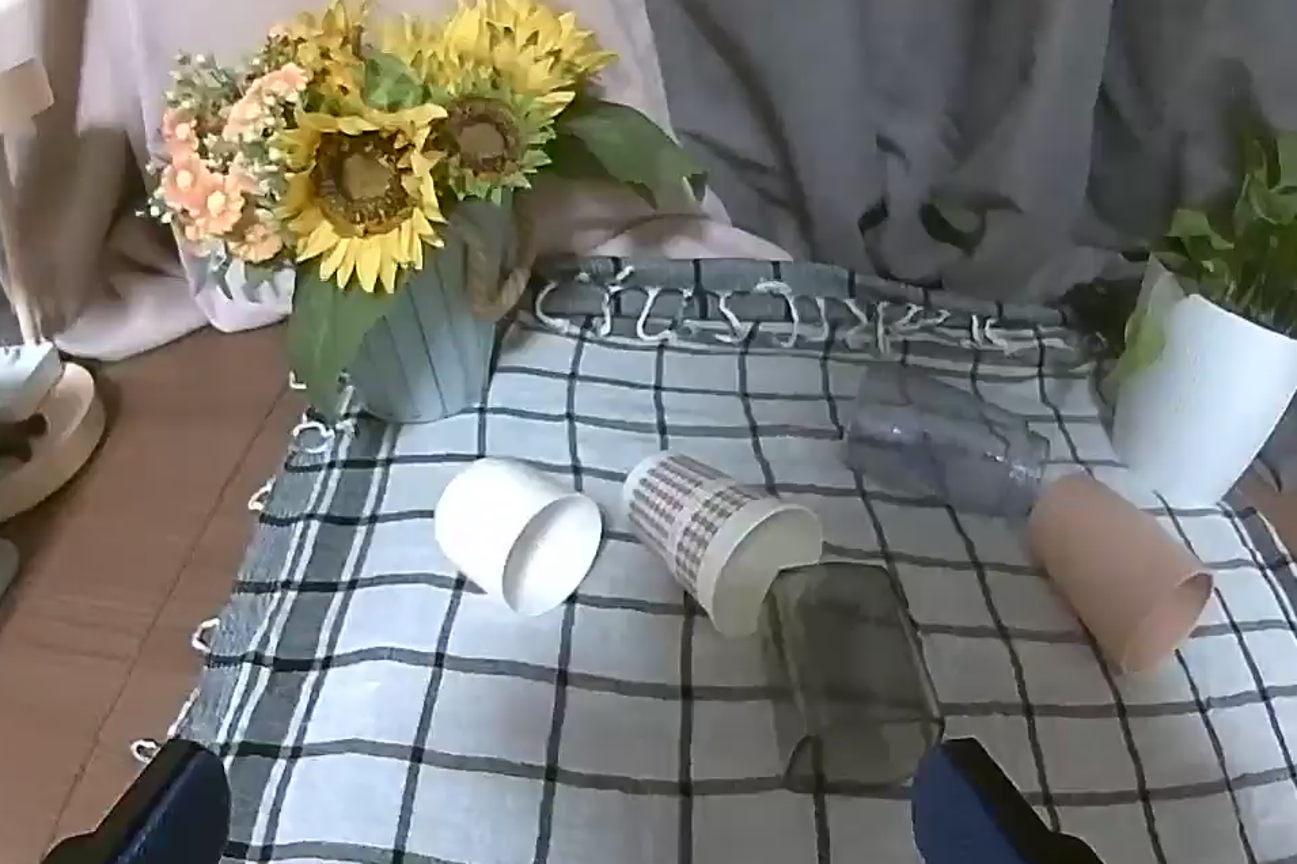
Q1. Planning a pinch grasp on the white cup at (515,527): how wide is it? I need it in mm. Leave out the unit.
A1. 86

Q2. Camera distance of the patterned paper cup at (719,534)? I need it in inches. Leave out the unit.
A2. 14.7

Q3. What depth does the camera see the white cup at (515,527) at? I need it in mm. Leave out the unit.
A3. 381

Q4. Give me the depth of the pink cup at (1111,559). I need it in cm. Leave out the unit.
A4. 36.3

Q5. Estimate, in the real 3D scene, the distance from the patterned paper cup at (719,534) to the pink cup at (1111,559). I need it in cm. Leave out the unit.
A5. 21.1

